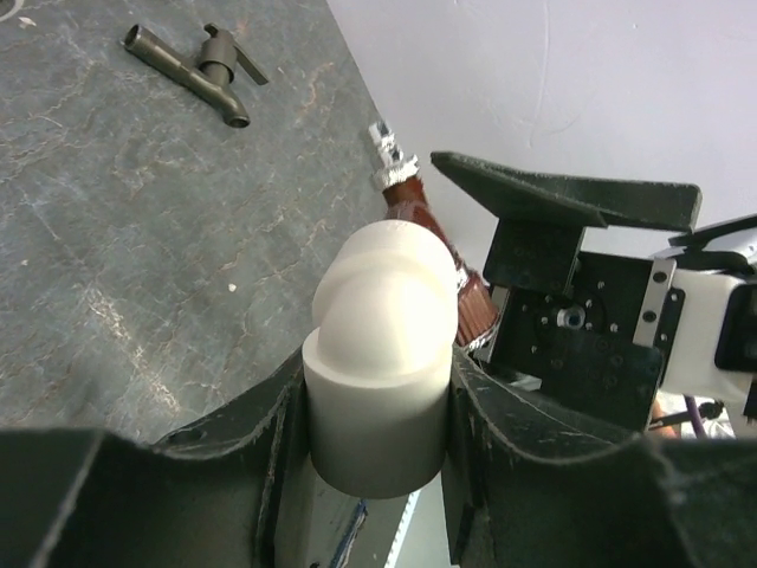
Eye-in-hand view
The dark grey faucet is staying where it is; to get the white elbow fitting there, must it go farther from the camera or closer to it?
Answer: farther
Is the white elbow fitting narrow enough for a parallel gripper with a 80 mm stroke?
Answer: yes
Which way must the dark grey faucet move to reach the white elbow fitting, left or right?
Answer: right
